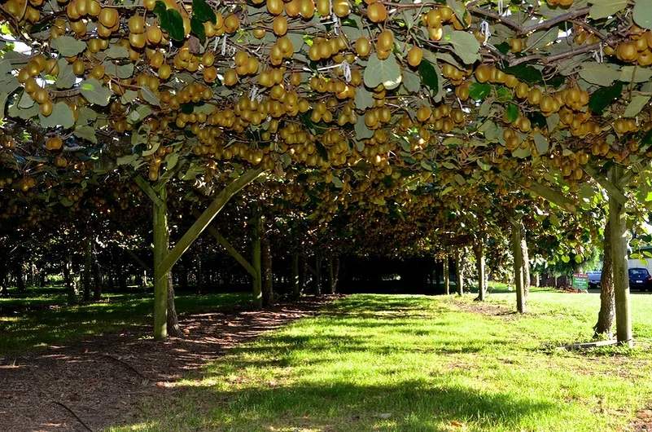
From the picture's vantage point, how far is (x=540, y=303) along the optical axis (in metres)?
19.3

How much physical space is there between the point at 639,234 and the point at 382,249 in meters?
15.7

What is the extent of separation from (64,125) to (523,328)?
35.2 feet

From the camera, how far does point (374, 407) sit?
16.6ft

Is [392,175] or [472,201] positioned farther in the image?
[472,201]

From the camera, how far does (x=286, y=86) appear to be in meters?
3.15

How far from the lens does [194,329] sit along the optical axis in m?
11.4

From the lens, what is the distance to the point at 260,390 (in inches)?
229

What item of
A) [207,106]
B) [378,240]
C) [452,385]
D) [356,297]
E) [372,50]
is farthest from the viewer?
[356,297]

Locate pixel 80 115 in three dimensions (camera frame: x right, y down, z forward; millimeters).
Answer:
(-1615, -660, 3455)

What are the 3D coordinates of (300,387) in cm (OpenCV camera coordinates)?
(-28, 191, 586)

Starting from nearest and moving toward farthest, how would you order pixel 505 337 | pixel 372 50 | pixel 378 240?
pixel 372 50, pixel 505 337, pixel 378 240

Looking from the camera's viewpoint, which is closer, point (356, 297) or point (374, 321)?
point (374, 321)

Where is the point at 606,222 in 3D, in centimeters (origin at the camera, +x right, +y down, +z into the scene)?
(541, 12, 1012)

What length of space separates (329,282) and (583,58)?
101 feet

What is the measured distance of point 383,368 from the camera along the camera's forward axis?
6.94 meters

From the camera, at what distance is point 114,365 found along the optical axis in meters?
7.21

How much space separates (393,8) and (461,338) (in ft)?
28.5

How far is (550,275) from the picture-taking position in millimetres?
48594

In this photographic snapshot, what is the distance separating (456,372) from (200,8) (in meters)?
5.76

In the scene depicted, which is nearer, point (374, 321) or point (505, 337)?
point (505, 337)

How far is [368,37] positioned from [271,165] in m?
2.92

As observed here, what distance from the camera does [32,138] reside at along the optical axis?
5.45 metres
